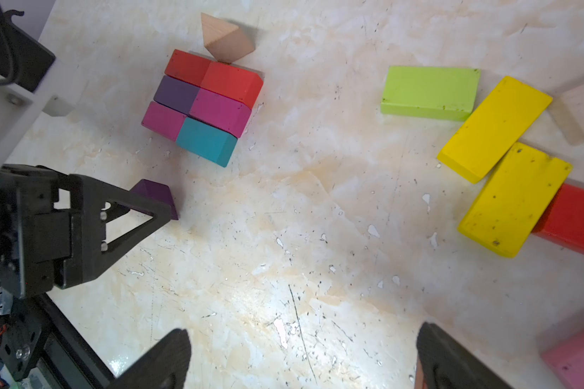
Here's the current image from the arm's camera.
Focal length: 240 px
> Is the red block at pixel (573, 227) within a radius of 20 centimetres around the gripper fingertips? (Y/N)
Y
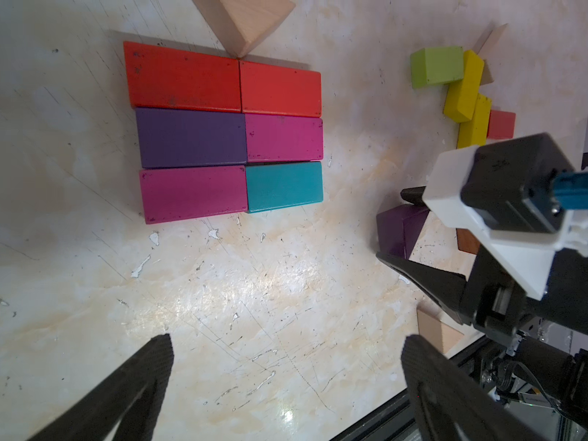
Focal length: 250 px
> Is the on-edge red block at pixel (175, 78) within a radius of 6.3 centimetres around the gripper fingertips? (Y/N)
N
